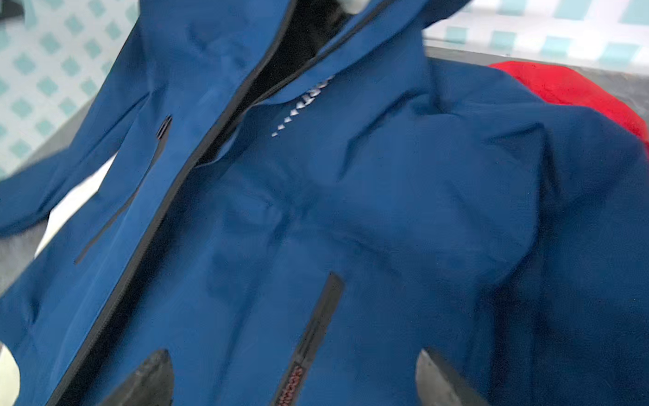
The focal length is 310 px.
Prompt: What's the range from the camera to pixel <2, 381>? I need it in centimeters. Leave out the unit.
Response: 28.4

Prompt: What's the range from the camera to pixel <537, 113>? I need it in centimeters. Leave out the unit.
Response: 21.2

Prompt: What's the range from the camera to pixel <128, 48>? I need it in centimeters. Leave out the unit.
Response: 36.3

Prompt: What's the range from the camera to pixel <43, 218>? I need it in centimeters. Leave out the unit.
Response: 40.7

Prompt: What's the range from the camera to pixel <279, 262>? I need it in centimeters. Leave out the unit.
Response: 24.1

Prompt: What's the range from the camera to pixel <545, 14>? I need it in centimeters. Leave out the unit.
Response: 41.2

